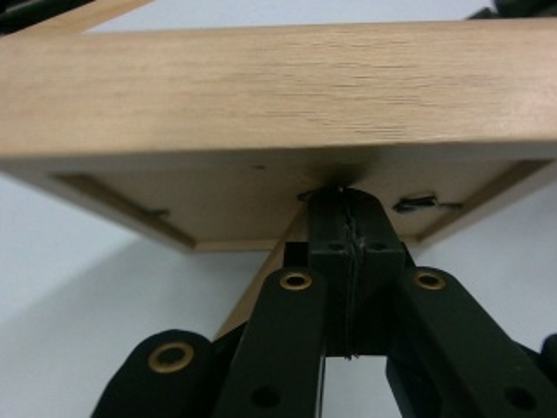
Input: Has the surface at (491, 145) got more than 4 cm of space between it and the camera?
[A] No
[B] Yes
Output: B
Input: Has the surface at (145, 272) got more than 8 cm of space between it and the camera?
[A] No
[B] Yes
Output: B
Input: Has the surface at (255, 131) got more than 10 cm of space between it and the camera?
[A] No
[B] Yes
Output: A
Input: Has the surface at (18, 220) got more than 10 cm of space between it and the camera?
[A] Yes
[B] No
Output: A
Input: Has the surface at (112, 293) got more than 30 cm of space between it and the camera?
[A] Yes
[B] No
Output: B
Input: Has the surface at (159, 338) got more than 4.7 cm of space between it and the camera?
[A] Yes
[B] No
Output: A
